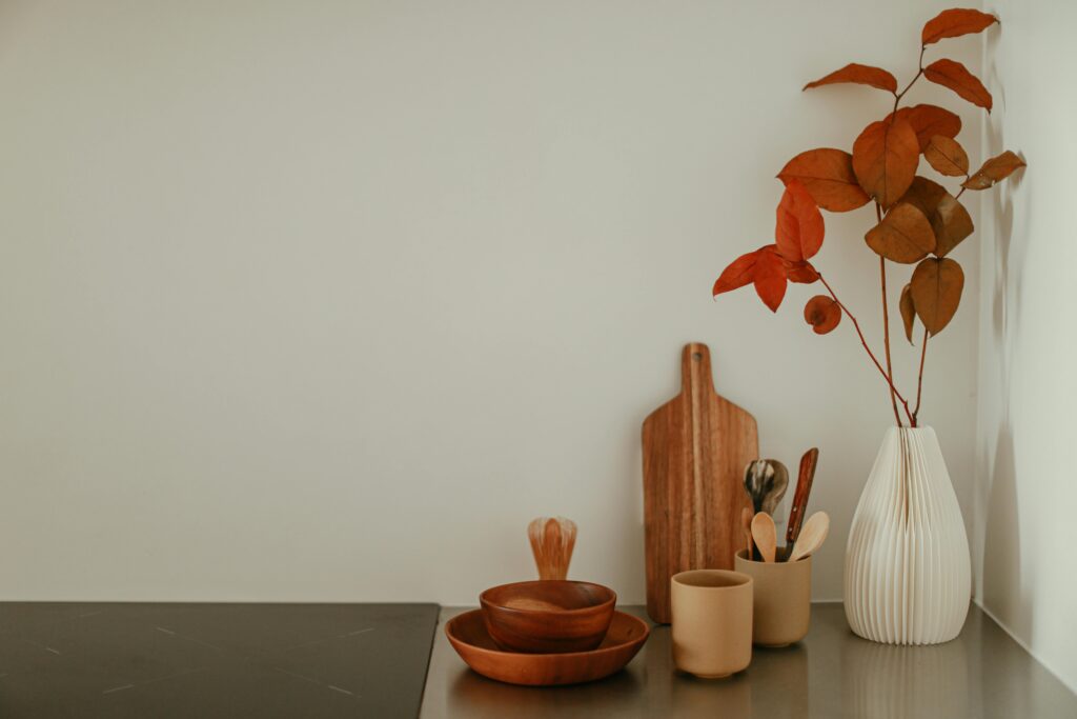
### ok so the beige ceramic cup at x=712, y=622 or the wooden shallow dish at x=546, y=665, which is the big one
The wooden shallow dish

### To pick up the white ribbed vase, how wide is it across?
0.14 metres

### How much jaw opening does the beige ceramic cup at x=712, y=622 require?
0.09 metres

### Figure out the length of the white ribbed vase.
0.25 metres

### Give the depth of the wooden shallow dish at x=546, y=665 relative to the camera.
1.81 metres

